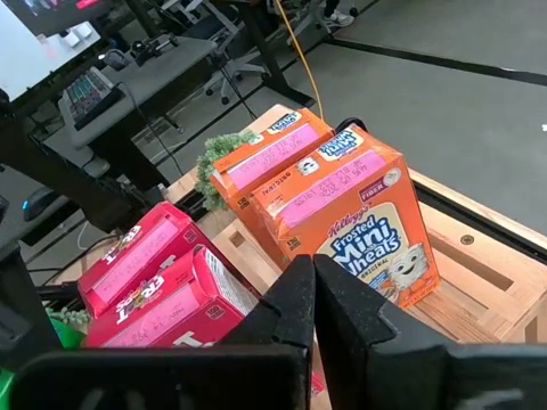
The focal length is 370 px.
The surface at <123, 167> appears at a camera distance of 39.8 in.
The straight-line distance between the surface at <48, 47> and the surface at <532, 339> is 133.7 in.
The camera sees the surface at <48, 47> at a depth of 109.7 in.
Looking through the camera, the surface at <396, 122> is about 74.9 in away.
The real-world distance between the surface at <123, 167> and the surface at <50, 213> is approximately 8.5 in.
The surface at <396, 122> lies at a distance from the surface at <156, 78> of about 50.3 in.
